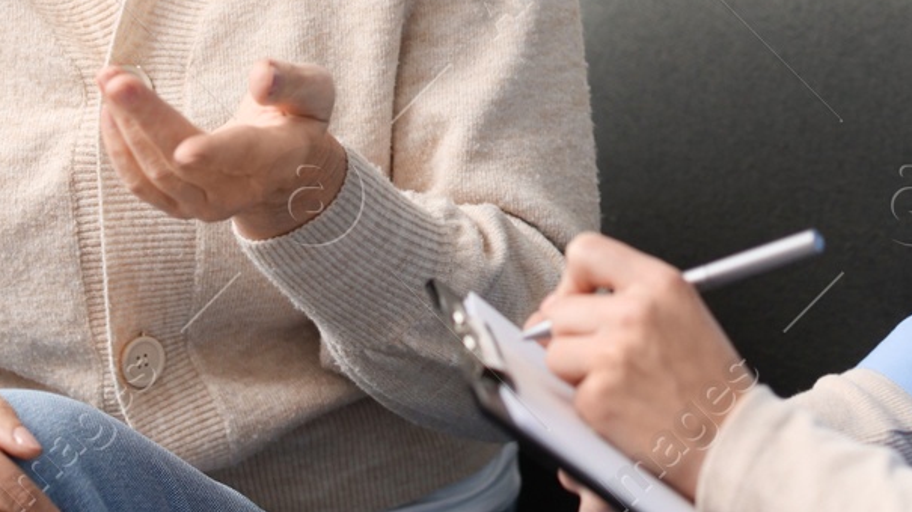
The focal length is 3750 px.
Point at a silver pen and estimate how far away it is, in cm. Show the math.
Position in the image: (731, 268)
Edge pixels: (525, 336), (823, 240)
Size in the image = sqrt((823 - 525)^2 + (336 - 240)^2) = 313 px
Actual size: about 14.0 cm
Distance = focal length * actual size / size in the image = 3750 * 14.0 / 313 = 167.7 cm
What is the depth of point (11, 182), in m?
2.000
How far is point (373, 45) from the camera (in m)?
2.004
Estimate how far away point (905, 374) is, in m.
1.873
